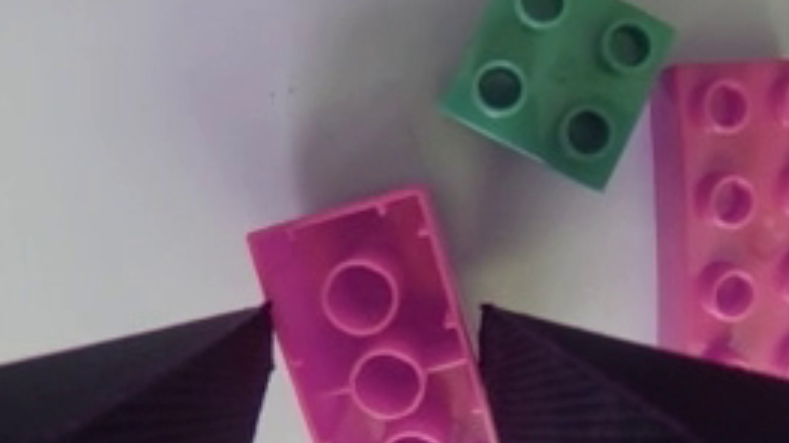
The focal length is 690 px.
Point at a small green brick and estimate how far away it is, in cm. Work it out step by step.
Location: (549, 88)
Edges: (477, 28), (638, 109)
Size in pixels = sqrt((638 - 477)**2 + (109 - 28)**2) = 180 px
True size ~ 3.0 cm
Depth = focal length * true size / size in pixels = 690 * 3.0 / 180 = 11.5 cm
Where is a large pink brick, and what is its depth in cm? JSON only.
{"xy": [356, 272], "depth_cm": 13.7}
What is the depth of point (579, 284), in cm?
12.9
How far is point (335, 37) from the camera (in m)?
0.135
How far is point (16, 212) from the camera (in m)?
0.144
